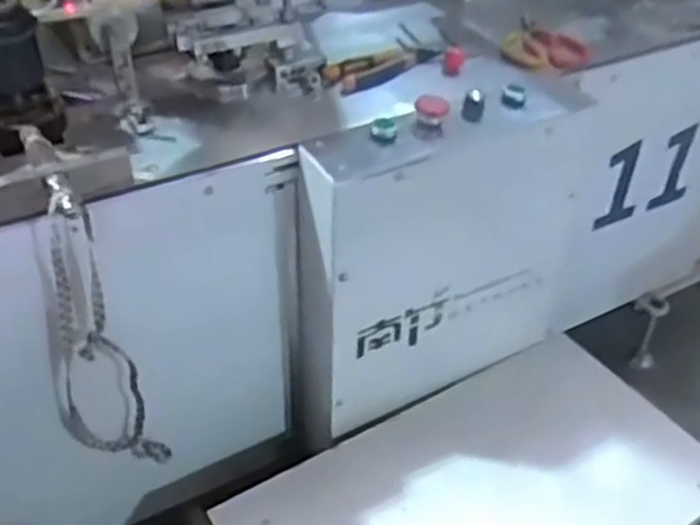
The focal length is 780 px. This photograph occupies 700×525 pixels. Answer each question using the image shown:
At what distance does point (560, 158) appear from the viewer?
92.9 centimetres

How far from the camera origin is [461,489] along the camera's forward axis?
935 mm

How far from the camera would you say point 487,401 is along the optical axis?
1.021 meters

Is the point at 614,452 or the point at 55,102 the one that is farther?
the point at 614,452

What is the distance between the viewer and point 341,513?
908 millimetres

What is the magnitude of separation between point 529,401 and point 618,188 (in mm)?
363

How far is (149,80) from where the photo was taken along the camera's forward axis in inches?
36.33

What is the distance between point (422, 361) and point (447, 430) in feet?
0.304

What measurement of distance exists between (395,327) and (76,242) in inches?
15.55

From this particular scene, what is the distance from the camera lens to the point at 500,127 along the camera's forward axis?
2.883 ft

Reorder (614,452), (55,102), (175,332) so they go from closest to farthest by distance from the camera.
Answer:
(55,102) → (175,332) → (614,452)

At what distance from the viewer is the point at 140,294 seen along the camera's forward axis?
844mm

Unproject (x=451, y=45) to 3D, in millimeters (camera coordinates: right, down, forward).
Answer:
(128, -275, 983)

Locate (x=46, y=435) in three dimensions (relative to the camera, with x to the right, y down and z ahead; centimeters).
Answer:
(-33.1, 18.9, 84.4)

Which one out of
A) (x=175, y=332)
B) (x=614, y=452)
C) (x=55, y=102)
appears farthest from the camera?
(x=614, y=452)

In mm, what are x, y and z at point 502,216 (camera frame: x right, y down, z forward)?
(183, -56, 935)

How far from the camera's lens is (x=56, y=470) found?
2.887 feet

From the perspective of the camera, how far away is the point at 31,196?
27.50 inches

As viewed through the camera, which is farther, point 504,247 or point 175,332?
point 504,247

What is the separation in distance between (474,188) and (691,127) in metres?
0.474

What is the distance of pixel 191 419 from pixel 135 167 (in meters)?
0.332

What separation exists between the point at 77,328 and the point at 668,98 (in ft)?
2.763

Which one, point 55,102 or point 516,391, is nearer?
point 55,102
